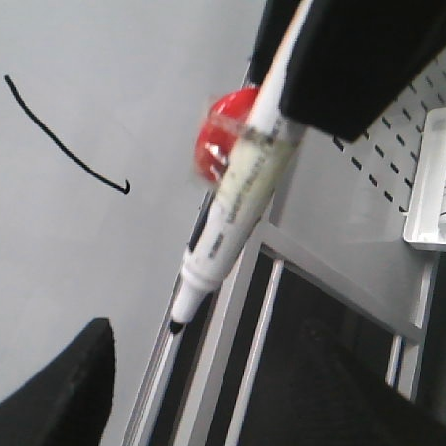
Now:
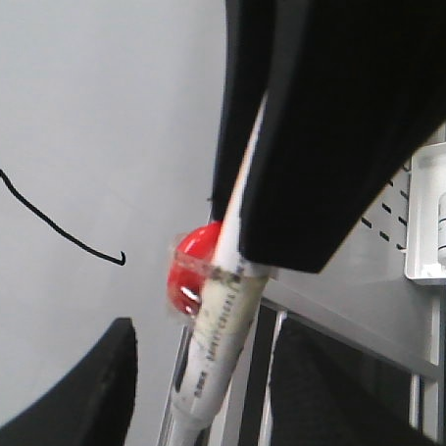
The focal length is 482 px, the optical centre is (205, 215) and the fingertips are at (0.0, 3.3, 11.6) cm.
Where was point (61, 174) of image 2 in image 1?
[70, 91]
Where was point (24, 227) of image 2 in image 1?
[28, 143]
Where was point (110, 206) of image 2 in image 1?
[118, 131]
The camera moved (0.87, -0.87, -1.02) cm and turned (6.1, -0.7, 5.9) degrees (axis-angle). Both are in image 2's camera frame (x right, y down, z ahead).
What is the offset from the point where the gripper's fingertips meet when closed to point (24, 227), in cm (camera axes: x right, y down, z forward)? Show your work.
Match in image 1: (28, 143)
Lens distortion: small
Corrected for the turn = (28, 143) rotated by (-6.1, 0.7, -5.9) degrees = (32, 213)
Parallax in y = 213 - 227 = -14 px
Pixels from centre = 213 - 215 = -2 px
Depth = (focal length * move down - pixels from centre * move ahead) / parallax = (482 * (-0.87) - (-2) * (-1.02)) / (-14) = (-419.34 - 2.04) / (-14) = -421.38 / (-14) = 30.1 cm
Right of the camera = (x - centre x) * depth / focal length = (24 - 205) * 30.1 / 482 = -11.3 cm
Down from the camera = (y - centre y) * depth / focal length = (227 - 215) * 30.1 / 482 = 0.7 cm
From the fingertips = (right, down, depth) - fingertips = (-11.3, 0.7, 30.1) - (0.0, 3.3, 11.6) = (-11.3, -2.6, 18.5) cm
Would the fingertips close on that exact spot? no
